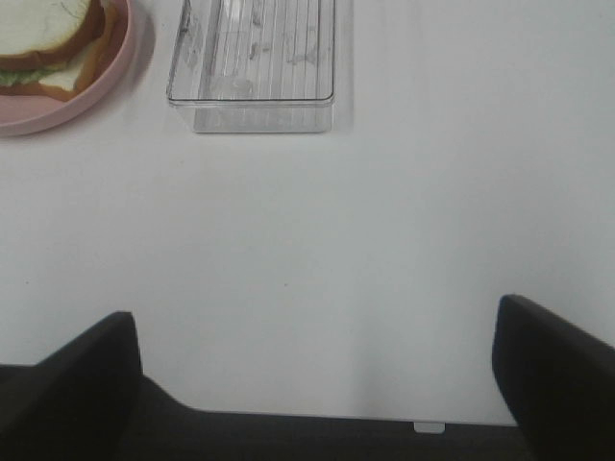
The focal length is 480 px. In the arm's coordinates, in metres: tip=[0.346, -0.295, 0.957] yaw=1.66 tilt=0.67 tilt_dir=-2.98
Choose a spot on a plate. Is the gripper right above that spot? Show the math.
Plate: pixel (67, 110)
Where the gripper would land: (316, 355)
Gap right in the picture: about -0.210 m
Gap up in the picture: about 0.199 m
Picture right, in the arm's axes = (cos(yaw), sin(yaw)) = (cos(1.66), sin(1.66)) = (-0.089, 0.996)
Picture up, in the arm's axes = (-sin(yaw), cos(yaw)) = (-0.996, -0.089)
Move = gap right * picture right + gap up * picture up = -0.210 * (-0.089, 0.996) + 0.199 * (-0.996, -0.089) = (-0.180, -0.227) m
New position = tip + move = (0.346, -0.295) + (-0.180, -0.227) = (0.166, -0.522) m
Distance to move = sqrt((-0.180)^2 + (-0.227)^2) = 0.290 m
Lined up (within 0.02 m)? 0.290 >= 0.02, so no
